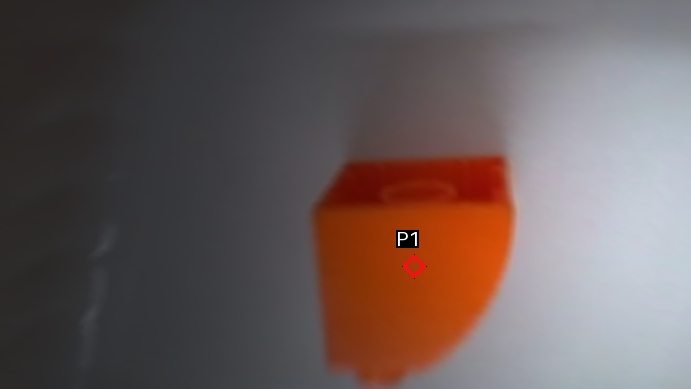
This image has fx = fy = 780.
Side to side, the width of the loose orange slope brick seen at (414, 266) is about 0.029 metres.
